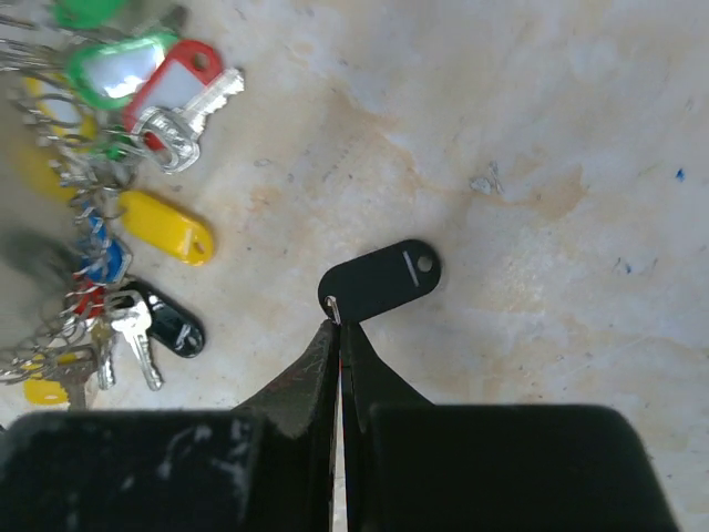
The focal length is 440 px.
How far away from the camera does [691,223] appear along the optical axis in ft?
0.475

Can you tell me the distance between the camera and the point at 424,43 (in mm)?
152

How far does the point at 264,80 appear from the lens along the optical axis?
168 mm

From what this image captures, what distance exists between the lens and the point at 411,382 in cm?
18.2

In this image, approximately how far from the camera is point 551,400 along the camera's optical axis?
17.0 centimetres

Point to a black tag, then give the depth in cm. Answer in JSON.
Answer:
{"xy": [382, 280], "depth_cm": 15.9}

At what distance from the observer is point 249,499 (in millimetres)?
30

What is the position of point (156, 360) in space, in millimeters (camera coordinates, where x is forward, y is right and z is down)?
(211, -97, 45)

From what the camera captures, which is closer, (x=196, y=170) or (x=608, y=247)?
(x=608, y=247)

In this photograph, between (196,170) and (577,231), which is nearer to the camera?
(577,231)

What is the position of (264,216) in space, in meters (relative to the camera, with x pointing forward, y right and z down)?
(0.181, -0.037, -0.022)

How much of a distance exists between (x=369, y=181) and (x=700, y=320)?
0.128 metres

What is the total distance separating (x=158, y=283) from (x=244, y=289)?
0.043 metres

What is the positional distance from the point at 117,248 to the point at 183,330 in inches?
1.89

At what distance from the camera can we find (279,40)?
6.41 inches

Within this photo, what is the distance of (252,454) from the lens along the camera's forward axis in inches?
1.24

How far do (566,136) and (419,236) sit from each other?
0.061 meters

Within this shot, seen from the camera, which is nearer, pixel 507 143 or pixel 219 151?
pixel 507 143
